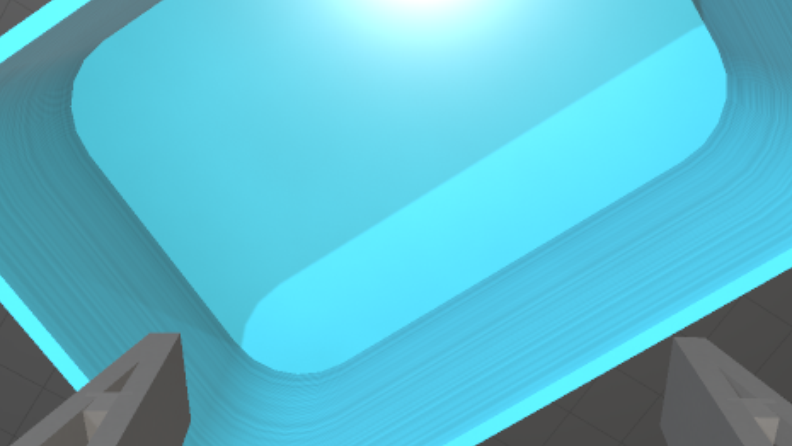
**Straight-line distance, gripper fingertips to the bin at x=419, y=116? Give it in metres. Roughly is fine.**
0.15m.

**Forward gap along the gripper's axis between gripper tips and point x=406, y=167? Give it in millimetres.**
151mm.

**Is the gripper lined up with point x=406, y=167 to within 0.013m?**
No.

